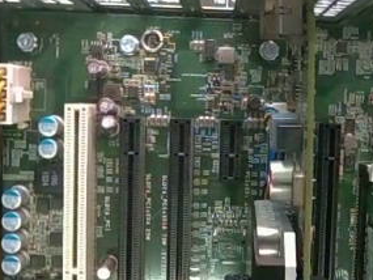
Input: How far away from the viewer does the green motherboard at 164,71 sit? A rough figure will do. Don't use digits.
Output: Nine inches.
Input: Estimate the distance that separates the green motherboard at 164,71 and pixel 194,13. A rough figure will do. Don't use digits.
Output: One inch.
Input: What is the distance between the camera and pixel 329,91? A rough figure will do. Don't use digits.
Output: Eight inches.
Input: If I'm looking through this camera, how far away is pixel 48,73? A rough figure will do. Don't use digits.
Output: Nine inches.
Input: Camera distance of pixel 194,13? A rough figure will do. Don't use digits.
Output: Eight inches.
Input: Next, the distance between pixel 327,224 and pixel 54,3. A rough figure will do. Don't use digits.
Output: Six inches.
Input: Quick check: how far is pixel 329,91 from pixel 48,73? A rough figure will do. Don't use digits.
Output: Five inches.
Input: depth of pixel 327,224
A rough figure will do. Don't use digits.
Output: Eight inches.
